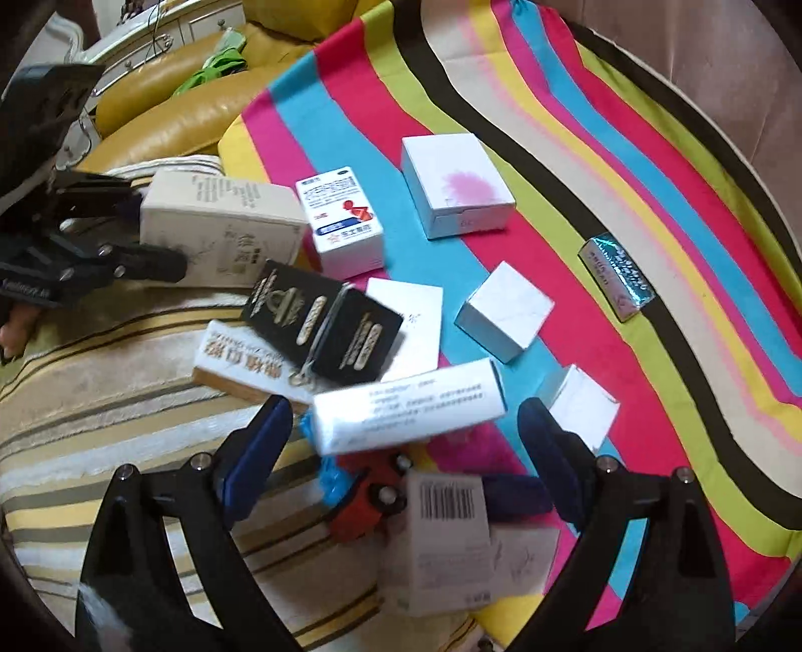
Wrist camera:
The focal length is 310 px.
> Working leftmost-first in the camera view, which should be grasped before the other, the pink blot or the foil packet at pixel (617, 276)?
The pink blot
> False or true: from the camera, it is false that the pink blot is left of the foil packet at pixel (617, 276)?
False
